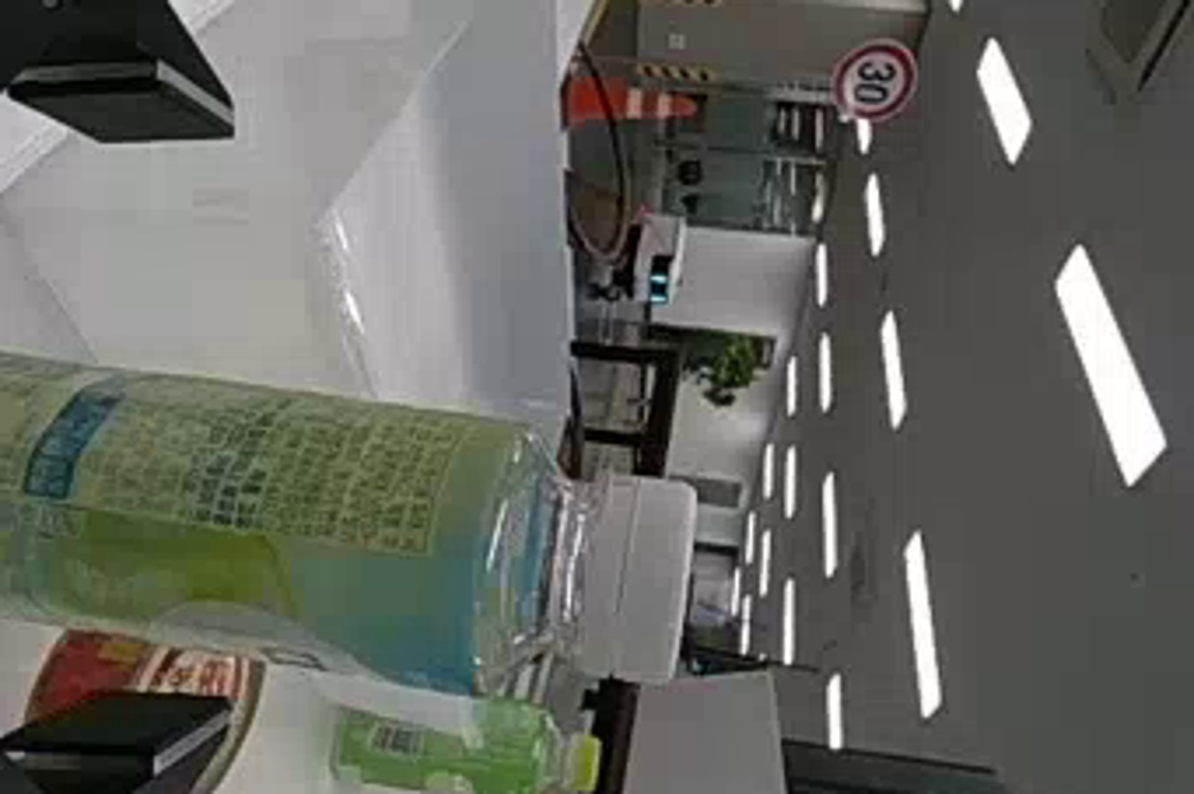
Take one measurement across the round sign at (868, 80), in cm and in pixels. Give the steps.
Real size ≈ 43.9 cm
Endpoints: (835, 80), (915, 80)
Size in pixels = 915 - 835 = 80 px
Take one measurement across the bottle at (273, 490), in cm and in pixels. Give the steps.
Real size ≈ 4.9 cm
Endpoints: (250, 653), (287, 393)
Size in pixels = sqrt((287 - 250)^2 + (653 - 393)^2) = 263 px
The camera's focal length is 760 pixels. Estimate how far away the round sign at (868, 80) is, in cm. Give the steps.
Distance = focal length * real size / size in pixels = 760 * 43.9 / 80 = 417.1 cm
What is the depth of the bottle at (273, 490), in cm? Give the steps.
Distance = focal length * real size / size in pixels = 760 * 4.9 / 263 = 14.2 cm
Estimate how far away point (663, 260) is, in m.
7.003
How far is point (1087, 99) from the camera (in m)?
3.692
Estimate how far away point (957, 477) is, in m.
4.530
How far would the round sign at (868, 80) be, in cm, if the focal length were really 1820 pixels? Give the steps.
Distance = focal length * real size / size in pixels = 1820 * 43.9 / 80 = 998.7 cm
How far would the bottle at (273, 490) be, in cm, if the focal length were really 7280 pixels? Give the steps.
Distance = focal length * real size / size in pixels = 7280 * 4.9 / 263 = 135.6 cm
